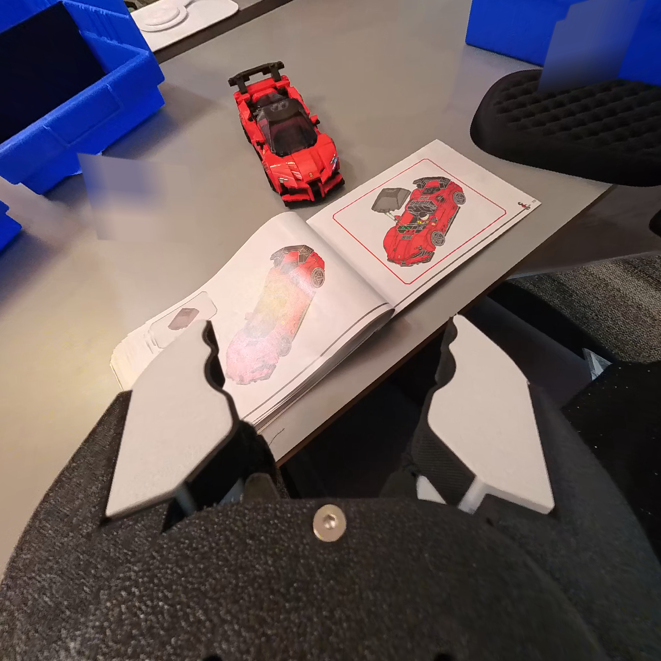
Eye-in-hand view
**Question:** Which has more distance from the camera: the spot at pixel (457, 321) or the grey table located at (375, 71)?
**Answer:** The grey table located at (375, 71).

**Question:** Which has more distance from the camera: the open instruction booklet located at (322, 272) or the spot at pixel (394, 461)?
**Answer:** The spot at pixel (394, 461).

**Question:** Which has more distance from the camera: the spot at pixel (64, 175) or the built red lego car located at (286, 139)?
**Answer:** The spot at pixel (64, 175).

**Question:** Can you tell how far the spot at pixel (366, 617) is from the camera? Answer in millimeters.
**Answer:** Approx. 40 millimeters.

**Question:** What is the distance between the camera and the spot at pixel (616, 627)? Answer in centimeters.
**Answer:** Approx. 4.1 centimeters.

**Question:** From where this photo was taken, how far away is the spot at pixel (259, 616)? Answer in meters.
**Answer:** Approx. 0.040 meters.

